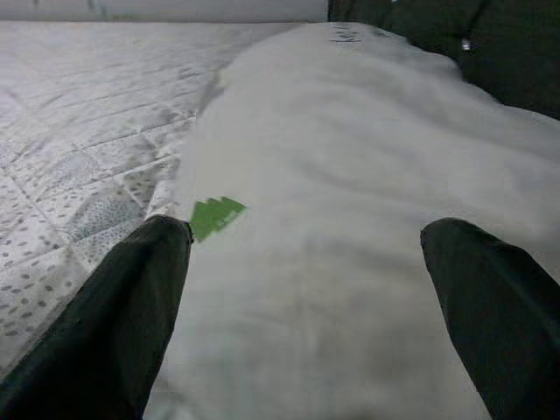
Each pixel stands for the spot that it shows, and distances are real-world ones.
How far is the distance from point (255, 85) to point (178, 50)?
777 mm

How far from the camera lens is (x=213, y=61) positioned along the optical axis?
905 millimetres

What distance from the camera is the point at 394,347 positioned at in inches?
6.37

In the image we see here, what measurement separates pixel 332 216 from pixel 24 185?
1.525 feet

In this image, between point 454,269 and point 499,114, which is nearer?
point 454,269

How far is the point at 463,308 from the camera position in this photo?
83 millimetres

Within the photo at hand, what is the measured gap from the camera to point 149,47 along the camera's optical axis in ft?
3.30

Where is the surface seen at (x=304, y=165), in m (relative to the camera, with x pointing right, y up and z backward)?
(0.014, 0.025, -0.221)

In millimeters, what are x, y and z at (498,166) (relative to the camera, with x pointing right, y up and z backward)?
(113, 21, -185)

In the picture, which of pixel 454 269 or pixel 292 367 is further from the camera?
pixel 292 367

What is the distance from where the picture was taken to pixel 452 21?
42.0 cm

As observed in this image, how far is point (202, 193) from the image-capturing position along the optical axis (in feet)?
0.82

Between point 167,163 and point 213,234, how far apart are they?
346mm

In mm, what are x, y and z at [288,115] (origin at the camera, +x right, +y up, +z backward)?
(5, 67, -263)

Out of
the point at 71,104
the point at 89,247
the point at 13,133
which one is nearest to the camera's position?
the point at 89,247

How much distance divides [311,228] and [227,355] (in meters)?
0.08

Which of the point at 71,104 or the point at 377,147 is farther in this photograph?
the point at 71,104

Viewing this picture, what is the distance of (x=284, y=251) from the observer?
18.8 centimetres

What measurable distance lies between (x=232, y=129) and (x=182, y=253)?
0.695 feet

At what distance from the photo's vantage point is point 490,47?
35.0 cm

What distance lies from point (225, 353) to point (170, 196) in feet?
1.05

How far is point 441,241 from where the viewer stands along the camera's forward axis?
9.5 cm

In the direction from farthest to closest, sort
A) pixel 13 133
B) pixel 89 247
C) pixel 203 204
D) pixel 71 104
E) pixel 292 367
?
pixel 71 104 → pixel 13 133 → pixel 89 247 → pixel 203 204 → pixel 292 367
